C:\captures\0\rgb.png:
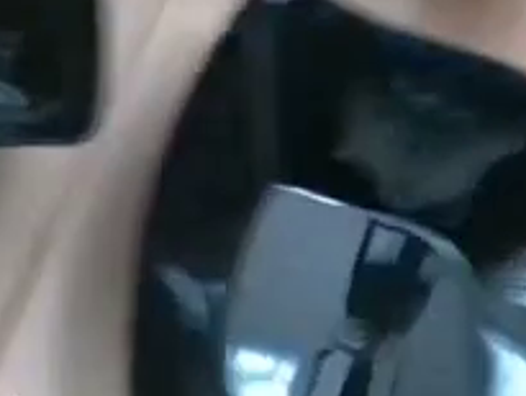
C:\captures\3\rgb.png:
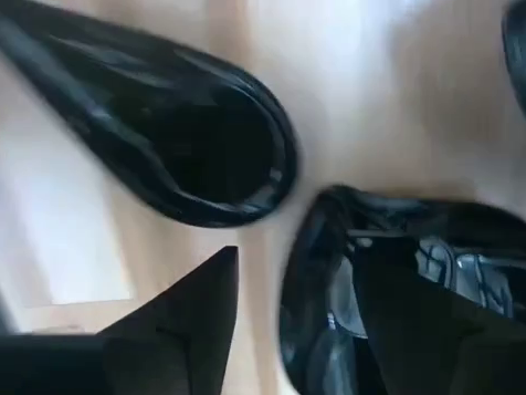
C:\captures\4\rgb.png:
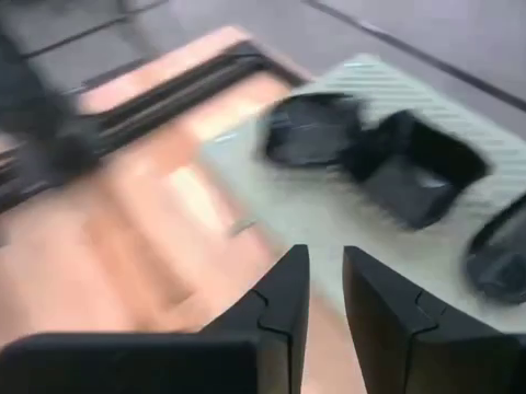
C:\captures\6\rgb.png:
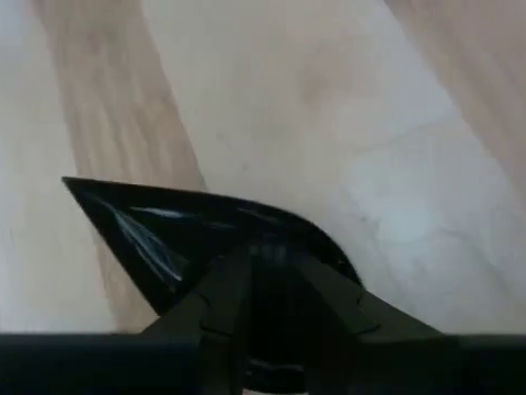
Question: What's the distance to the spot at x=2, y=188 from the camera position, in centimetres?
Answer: 14.2cm

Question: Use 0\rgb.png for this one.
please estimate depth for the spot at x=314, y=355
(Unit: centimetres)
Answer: 13.6cm

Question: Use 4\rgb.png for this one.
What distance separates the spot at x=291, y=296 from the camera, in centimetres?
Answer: 7.2cm

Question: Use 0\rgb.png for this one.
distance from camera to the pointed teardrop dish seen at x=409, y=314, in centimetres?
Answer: 14.1cm

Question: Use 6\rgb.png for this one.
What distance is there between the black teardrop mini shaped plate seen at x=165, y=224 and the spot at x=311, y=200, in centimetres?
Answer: 4.9cm

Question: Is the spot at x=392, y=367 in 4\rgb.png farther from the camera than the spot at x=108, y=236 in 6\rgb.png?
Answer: no

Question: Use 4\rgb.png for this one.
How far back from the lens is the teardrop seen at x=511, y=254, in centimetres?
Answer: 21.6cm

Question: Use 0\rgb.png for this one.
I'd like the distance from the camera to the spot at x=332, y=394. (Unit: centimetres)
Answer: 13.4cm

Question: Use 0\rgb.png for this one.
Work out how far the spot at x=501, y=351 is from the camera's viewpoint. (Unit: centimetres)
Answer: 14.2cm

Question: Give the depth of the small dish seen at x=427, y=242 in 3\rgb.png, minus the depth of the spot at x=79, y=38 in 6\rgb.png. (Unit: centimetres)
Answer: -5.7cm

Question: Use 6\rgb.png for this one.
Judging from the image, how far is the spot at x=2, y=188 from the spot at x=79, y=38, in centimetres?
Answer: 7.4cm

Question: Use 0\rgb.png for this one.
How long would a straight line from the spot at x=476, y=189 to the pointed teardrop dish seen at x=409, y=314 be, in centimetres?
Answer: 2.3cm

